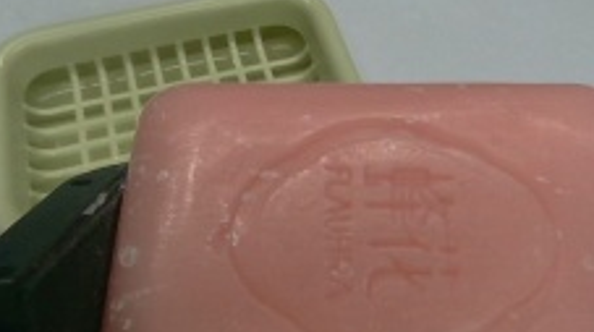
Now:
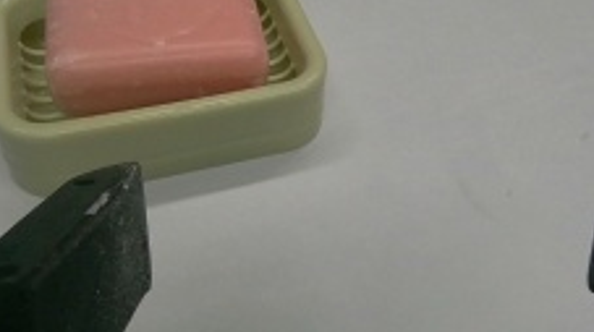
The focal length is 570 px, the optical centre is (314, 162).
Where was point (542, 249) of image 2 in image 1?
out of view
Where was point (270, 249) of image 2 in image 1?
out of view
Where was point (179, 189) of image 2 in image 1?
hidden
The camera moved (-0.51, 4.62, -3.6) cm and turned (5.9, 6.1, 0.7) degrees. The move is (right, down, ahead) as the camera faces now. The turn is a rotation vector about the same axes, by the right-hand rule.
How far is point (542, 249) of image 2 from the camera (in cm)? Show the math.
Same point in image 1: out of view, so can't triangulate
Depth by eye ≈ 22.0 cm
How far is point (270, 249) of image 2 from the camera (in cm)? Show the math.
Same point in image 1: out of view, so can't triangulate
Depth by eye ≈ 20.6 cm
